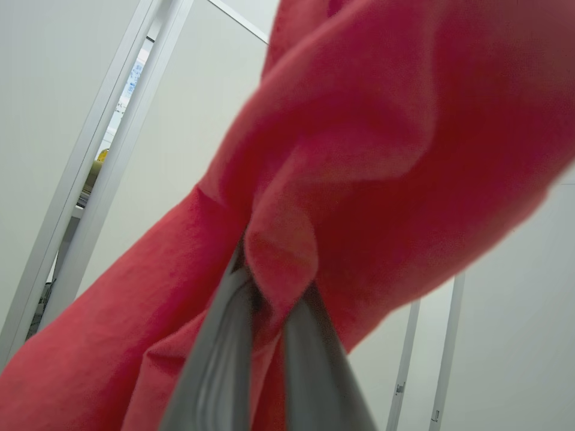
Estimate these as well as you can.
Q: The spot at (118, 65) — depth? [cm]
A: 46.3 cm.
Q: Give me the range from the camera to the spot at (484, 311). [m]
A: 0.925 m.
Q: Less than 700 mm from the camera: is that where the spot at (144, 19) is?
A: Yep.
